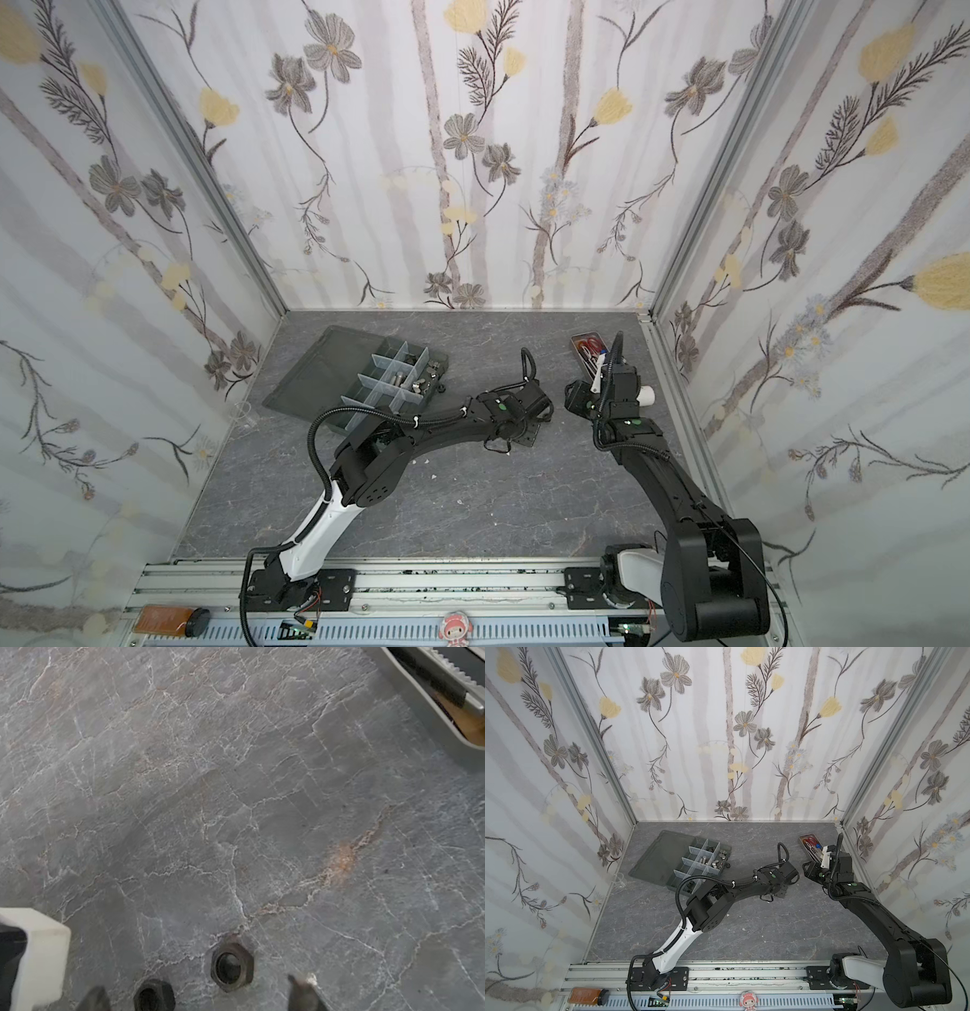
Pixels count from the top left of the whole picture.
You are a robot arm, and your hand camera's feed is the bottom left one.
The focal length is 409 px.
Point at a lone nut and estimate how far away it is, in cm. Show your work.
Position in the image: (232, 968)
Endpoints: (212, 979), (249, 951)
Span in the image = √((249 − 212)² + (979 − 951)²) = 46 px
Real span ≈ 2.5 cm
Distance from the camera = focal length × real span / span in the image = 409 × 2.5 / 46 = 22.2 cm
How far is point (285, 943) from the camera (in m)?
0.219
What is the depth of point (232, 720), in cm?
27.4
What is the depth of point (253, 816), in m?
0.248
